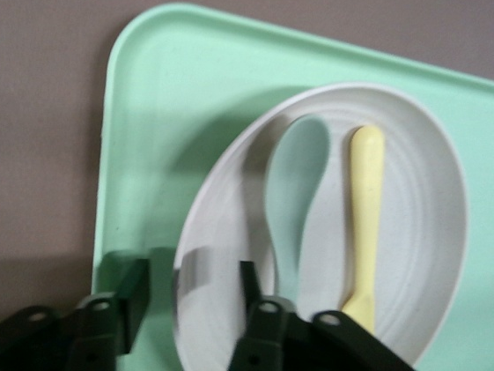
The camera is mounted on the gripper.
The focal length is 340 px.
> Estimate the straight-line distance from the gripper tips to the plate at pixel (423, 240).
0.158 metres, roughly.
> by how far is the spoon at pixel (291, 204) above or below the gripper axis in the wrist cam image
Jog 0.042 metres up.
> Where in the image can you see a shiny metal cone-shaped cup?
I can't find the shiny metal cone-shaped cup in this picture.
